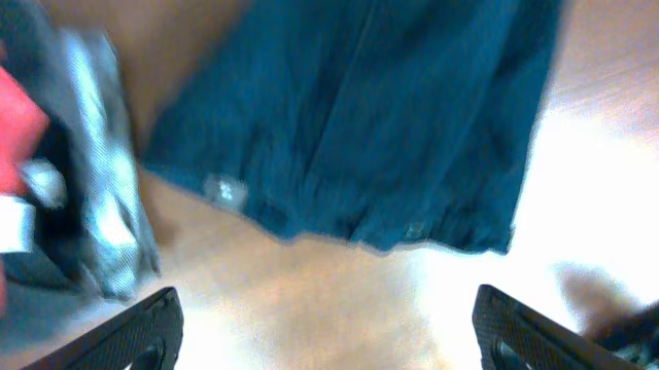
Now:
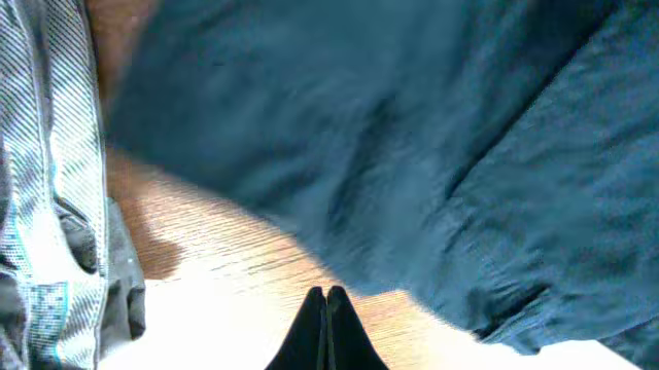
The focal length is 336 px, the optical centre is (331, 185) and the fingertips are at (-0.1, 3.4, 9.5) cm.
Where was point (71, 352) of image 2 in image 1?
[121, 282]
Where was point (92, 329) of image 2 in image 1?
[131, 268]
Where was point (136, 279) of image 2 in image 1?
[153, 244]
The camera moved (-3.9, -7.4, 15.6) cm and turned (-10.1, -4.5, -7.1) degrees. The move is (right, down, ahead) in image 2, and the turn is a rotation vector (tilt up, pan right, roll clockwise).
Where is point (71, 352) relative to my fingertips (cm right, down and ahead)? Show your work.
Match in image 1: (121, 282)
Lens distortion: small
With the camera's turn undone = (121, 282) rotated by (10.1, 4.5, 7.1) degrees = (155, 195)
Disparity in y = 195 - 352 = -157 px
Pixels from centre = 195 - 185 = 10 px
Depth = (focal length * move down - pixels from centre * move ahead) / disparity = (336 * (-7.4) - 10 * 15.6) / (-157) = (-2486.4 - 156) / (-157) = -2642.4 / (-157) = 16.8 cm
Right of the camera: about -13.2 cm
Down from the camera: about 8.4 cm
Offset = (right, down, depth) - fingertips = (-13.2, 8.4, 16.8) - (-0.1, 3.4, 9.5) = (-13.1, 5.0, 7.3) cm
Would closing now pinch that exact spot? no
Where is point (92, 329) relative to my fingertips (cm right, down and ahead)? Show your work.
Match in image 1: (131, 268)
Lens distortion: small
With the camera's turn undone = (131, 268) rotated by (10.1, 4.5, 7.1) degrees = (164, 183)
Disparity in y = 183 - 329 = -146 px
Pixels from centre = 183 - 185 = -2 px
Depth = (focal length * move down - pixels from centre * move ahead) / disparity = (336 * (-7.4) - (-2) * 15.6) / (-146) = (-2486.4 - (-31.2)) / (-146) = -2455.2 / (-146) = 16.8 cm
Right of the camera: about -12.1 cm
Down from the camera: about 7.3 cm
Offset = (right, down, depth) - fingertips = (-12.1, 7.3, 16.8) - (-0.1, 3.4, 9.5) = (-12.0, 3.9, 7.3) cm
Would closing now pinch that exact spot? no
